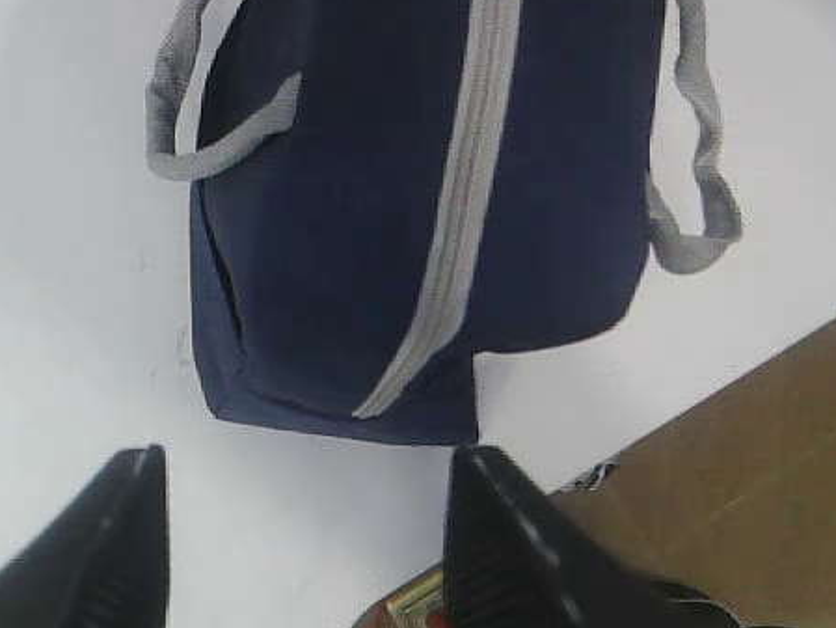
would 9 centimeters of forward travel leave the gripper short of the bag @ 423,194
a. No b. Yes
b
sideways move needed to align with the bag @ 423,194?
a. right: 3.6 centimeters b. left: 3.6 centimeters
a
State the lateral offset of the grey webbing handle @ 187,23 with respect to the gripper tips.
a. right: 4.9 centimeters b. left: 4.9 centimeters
b
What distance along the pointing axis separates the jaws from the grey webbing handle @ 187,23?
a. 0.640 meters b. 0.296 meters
b
